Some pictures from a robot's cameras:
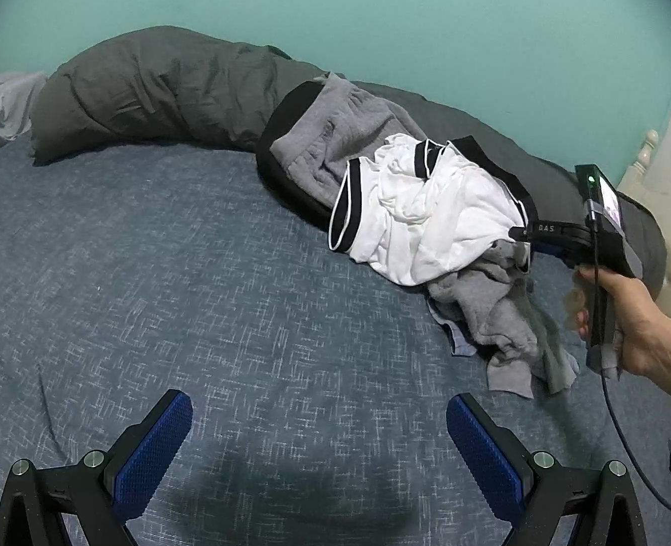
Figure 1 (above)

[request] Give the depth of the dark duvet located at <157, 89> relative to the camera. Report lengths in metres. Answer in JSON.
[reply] {"estimate_m": 0.389}
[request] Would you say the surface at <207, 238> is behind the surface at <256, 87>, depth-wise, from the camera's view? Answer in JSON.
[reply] {"estimate": false}
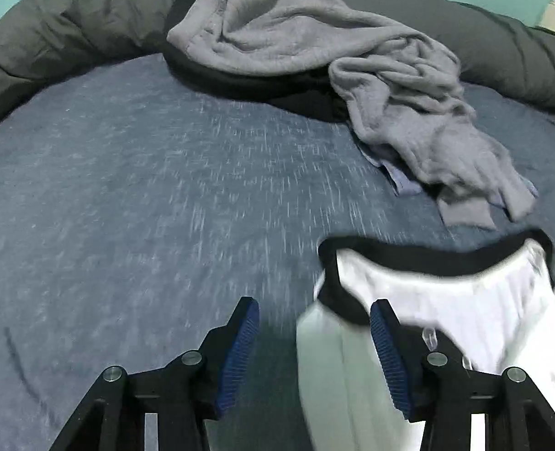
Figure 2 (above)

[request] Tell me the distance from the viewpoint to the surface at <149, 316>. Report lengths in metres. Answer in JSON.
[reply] {"estimate_m": 0.183}
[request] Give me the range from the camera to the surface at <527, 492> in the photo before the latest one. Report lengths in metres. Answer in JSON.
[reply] {"estimate_m": 0.050}
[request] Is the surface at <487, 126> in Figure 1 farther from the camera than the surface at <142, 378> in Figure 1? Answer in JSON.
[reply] {"estimate": true}
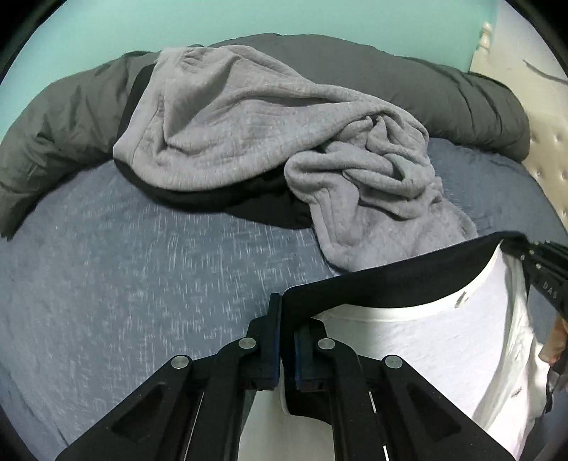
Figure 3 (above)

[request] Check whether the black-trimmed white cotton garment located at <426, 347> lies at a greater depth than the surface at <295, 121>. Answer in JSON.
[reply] {"estimate": false}
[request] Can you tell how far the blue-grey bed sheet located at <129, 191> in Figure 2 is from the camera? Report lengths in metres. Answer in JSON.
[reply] {"estimate_m": 0.244}
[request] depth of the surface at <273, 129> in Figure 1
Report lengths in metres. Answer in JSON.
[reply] {"estimate_m": 0.430}
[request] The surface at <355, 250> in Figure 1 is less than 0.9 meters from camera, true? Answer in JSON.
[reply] {"estimate": true}
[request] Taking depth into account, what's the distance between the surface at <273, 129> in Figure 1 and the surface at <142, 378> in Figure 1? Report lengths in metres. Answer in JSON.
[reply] {"estimate_m": 0.384}
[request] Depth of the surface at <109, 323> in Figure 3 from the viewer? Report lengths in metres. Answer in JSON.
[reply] {"estimate_m": 0.165}
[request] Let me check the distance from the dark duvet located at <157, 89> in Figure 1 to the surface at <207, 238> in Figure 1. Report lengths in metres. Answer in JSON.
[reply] {"estimate_m": 0.314}
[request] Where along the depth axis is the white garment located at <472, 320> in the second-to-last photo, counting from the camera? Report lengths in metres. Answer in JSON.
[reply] {"estimate_m": 0.181}
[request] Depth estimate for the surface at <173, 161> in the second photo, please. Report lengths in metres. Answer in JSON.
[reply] {"estimate_m": 0.267}
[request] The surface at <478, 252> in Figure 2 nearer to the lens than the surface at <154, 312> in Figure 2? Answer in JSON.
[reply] {"estimate": false}
